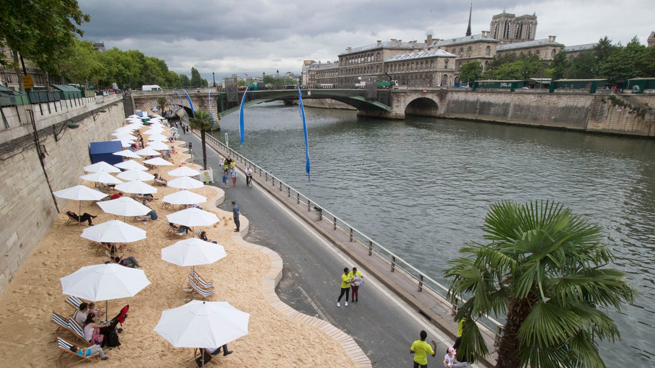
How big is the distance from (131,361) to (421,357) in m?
6.83

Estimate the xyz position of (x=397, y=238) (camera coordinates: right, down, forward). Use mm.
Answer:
(3842, 3013, 19516)

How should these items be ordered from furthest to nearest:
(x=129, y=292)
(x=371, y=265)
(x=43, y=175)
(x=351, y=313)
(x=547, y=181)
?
(x=547, y=181) → (x=43, y=175) → (x=371, y=265) → (x=351, y=313) → (x=129, y=292)

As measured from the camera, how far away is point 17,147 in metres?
13.8

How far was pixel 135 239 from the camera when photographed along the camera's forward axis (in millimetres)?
12320

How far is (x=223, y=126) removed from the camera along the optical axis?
73.3 metres

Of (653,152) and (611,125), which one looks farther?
(611,125)

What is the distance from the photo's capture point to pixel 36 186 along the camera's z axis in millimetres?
14961

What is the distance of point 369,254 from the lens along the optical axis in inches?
559

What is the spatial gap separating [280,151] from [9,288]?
36539mm

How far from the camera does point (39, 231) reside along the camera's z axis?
14055 millimetres

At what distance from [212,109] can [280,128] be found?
13.2 meters

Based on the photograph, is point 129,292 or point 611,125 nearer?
point 129,292

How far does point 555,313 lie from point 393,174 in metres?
29.4

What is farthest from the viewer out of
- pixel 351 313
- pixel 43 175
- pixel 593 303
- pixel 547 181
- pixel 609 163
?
pixel 609 163

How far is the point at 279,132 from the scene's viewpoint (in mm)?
64062

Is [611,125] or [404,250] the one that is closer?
[404,250]

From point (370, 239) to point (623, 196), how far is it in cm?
2539

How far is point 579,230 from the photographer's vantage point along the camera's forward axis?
493cm

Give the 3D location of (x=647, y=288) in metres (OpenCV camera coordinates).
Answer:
(13.94, 4.55, 15.42)

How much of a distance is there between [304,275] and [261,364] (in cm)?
465

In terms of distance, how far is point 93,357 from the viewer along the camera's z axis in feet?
27.1

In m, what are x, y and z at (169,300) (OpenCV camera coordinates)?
(-4.93, 3.64, 11.02)
